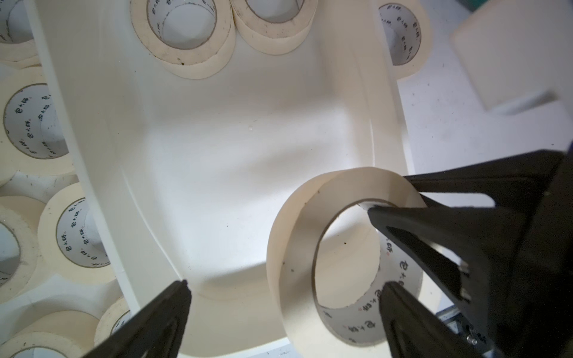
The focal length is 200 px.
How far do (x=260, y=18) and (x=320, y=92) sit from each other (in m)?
0.12

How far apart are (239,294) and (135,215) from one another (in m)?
0.16

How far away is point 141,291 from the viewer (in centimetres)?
19.9

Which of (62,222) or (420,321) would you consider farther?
(62,222)

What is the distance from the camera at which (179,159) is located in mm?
277

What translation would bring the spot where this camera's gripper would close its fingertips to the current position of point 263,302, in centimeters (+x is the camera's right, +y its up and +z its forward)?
(-2.9, -10.3, 16.8)

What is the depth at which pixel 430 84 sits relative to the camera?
0.32 meters

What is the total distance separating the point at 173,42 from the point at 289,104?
177 millimetres

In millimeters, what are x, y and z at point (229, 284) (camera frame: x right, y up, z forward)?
(-80, -142, 286)

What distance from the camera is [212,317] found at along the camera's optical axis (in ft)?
0.81

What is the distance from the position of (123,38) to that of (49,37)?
97 mm

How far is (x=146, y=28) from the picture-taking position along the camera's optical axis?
0.775 ft

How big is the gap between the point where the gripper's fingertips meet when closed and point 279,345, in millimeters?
165

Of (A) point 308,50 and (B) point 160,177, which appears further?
(A) point 308,50

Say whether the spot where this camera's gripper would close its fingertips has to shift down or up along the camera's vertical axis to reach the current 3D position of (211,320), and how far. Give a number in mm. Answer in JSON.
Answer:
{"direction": "down", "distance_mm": 110}

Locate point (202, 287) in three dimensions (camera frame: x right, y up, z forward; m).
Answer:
(-0.115, -0.142, 0.277)

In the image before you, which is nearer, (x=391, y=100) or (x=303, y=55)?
(x=391, y=100)

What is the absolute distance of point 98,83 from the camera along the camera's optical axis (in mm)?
229

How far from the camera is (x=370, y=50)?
0.24 meters

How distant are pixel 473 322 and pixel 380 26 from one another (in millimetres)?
260

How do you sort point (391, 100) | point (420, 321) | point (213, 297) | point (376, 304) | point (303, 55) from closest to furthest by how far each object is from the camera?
point (420, 321) < point (376, 304) < point (391, 100) < point (213, 297) < point (303, 55)

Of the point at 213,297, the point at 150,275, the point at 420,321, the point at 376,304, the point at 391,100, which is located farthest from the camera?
the point at 213,297

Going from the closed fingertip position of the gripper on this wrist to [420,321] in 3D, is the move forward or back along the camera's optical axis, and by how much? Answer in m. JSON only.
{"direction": "back", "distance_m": 0.026}

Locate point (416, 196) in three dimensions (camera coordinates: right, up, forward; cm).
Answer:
(8.9, -1.2, 13.5)

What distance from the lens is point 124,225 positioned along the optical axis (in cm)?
20.7

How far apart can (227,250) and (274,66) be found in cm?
25.8

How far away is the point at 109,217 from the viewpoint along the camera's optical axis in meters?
0.19
